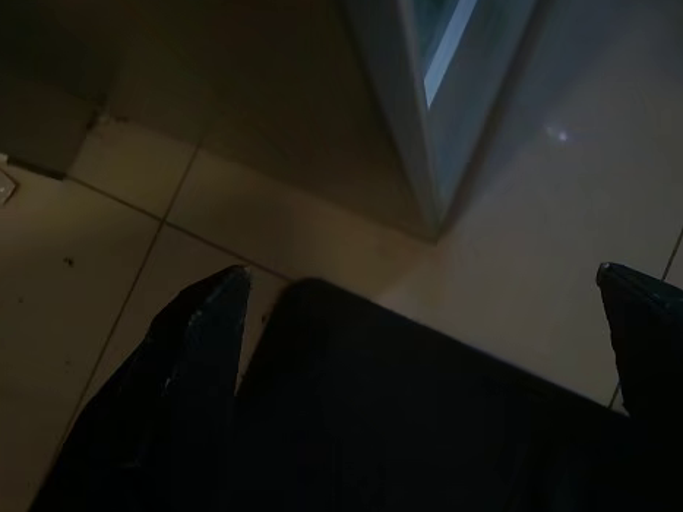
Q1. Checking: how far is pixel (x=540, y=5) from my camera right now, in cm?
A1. 70.2cm.

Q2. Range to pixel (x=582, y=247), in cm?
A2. 66.6cm.

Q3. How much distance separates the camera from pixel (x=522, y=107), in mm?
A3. 697mm.

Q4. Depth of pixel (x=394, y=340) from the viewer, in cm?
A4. 69.8cm.

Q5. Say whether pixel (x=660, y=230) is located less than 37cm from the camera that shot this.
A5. No.

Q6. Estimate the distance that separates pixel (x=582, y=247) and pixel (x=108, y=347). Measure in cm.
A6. 61.6cm.

